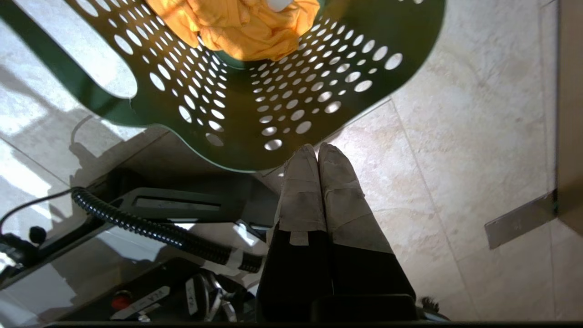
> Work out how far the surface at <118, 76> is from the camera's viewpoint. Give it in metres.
0.524 m
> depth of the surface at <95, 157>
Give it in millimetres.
591 mm
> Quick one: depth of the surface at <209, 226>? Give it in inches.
17.8 in
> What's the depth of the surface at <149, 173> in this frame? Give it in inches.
24.7 in
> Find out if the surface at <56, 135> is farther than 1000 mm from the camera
no
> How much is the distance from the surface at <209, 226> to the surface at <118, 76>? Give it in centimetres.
32.1 cm
